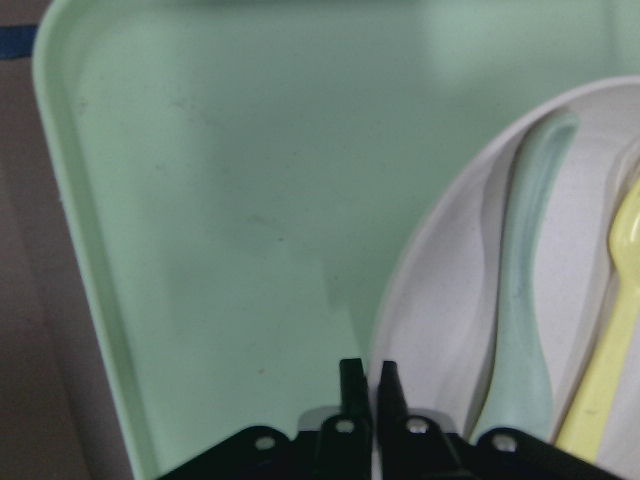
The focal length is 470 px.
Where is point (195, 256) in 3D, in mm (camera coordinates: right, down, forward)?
(-53, 7, 187)

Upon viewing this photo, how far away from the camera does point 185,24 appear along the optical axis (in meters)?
0.171

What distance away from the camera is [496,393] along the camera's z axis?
186 mm

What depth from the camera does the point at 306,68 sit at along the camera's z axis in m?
0.187

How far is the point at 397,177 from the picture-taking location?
0.207m

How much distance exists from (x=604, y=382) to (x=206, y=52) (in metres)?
0.212

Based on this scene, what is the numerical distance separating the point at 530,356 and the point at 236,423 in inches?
4.99

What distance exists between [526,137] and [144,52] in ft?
0.460

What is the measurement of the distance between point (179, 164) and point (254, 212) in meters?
0.034

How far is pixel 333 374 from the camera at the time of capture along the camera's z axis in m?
0.216

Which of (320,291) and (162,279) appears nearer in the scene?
(162,279)

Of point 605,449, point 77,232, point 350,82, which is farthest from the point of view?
point 605,449

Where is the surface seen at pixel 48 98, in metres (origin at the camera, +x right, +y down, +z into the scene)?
(-0.097, -0.049, 0.161)

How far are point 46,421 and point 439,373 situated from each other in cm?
15.3

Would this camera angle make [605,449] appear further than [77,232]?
Yes

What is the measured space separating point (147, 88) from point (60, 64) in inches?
1.12

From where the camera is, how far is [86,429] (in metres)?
0.185

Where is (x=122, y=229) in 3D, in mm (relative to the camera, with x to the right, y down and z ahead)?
(-78, -4, 176)

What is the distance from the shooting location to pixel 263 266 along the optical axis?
0.196 metres

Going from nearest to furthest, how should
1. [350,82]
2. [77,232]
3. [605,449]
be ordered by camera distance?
1. [77,232]
2. [350,82]
3. [605,449]

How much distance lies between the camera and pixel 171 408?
0.194 m

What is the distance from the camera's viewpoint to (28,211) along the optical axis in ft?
0.544
